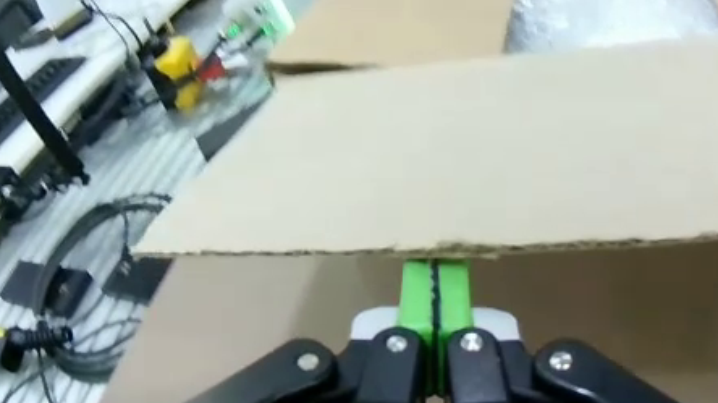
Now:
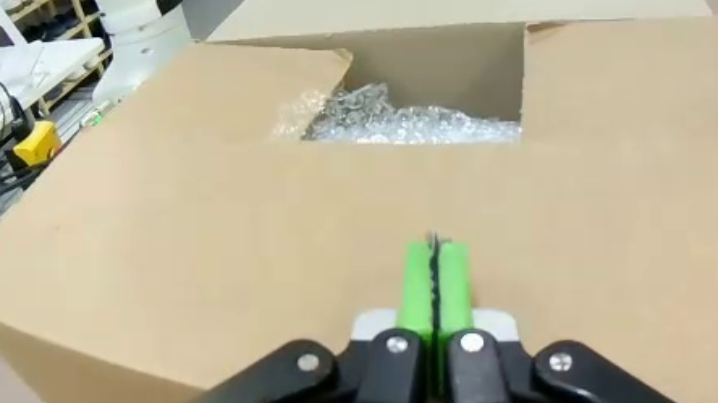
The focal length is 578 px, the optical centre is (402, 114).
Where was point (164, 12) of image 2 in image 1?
out of view
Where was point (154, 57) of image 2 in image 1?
out of view
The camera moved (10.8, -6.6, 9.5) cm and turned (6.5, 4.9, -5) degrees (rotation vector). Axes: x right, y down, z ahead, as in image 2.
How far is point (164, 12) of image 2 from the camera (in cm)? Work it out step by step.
Match in image 1: out of view, so can't triangulate
Depth by eye ~ 69.9 cm
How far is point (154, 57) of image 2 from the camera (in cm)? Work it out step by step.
Match in image 1: out of view, so can't triangulate
Depth by eye ~ 70.9 cm
